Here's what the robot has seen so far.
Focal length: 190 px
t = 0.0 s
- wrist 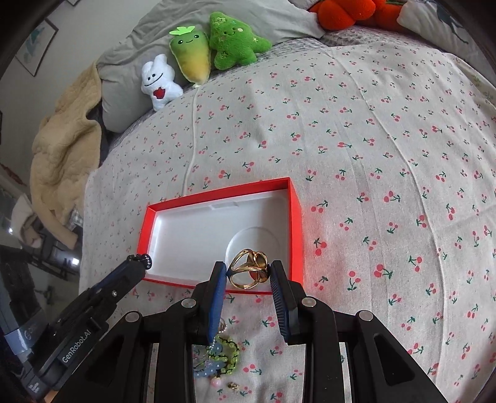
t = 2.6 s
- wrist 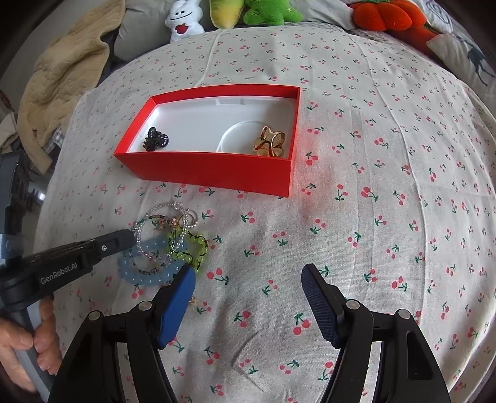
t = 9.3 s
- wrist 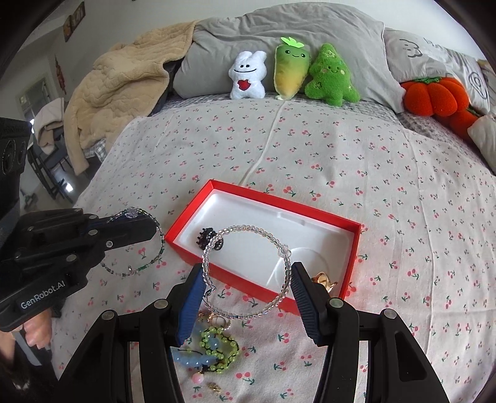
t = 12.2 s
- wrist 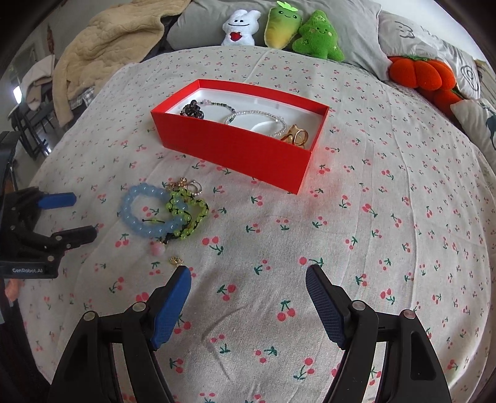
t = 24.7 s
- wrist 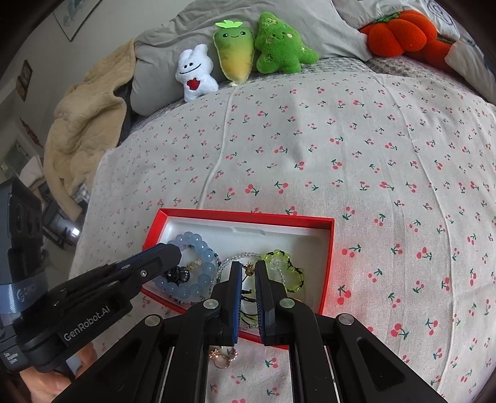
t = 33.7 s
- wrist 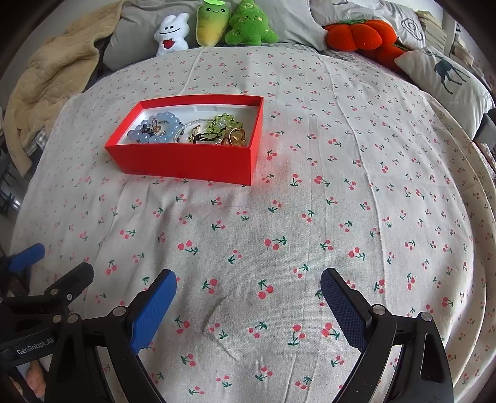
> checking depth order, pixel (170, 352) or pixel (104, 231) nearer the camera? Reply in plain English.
Looks like pixel (170, 352).
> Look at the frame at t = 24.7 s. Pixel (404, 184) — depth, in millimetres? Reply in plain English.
About 160 mm from the camera.
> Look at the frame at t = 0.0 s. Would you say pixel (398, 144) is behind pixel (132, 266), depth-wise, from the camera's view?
yes
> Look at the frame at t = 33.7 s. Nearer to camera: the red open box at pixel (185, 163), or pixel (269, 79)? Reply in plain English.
The red open box at pixel (185, 163), it seems.
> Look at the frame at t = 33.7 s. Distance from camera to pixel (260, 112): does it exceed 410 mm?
no
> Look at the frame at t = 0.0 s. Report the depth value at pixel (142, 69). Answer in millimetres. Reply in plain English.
Roughly 392 mm from the viewpoint.
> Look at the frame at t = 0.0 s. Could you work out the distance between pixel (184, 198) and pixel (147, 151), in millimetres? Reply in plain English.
259 mm
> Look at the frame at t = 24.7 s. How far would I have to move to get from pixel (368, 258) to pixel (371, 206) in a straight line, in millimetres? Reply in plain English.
approx 51 mm
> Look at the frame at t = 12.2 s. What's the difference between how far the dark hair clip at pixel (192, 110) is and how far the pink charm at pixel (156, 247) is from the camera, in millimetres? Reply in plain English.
By about 26 mm.
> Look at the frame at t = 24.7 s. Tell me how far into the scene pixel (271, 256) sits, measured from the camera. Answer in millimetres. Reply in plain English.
Somewhere near 143 mm.
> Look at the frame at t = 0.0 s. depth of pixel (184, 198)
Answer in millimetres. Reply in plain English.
Looks like 193 mm.
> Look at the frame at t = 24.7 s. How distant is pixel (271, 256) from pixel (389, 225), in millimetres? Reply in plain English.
Best guess: 119 mm.
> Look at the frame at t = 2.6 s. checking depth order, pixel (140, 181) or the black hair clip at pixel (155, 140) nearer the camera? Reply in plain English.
The black hair clip at pixel (155, 140) is closer.
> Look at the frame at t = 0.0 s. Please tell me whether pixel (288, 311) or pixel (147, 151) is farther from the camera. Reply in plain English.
I'd go with pixel (147, 151).
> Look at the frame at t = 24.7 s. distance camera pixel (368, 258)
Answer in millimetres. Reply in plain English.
Close to 145 mm.
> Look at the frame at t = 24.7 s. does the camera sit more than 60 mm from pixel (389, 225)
yes
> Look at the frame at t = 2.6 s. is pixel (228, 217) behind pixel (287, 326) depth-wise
yes
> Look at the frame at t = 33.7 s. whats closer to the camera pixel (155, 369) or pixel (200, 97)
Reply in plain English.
The closer one is pixel (155, 369).
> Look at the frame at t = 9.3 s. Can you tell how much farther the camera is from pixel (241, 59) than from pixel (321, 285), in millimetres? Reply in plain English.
354 mm.
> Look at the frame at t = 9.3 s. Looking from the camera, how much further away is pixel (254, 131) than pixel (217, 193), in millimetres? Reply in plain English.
127 mm behind.
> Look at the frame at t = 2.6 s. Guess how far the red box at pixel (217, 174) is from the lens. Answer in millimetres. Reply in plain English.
About 155 mm from the camera.
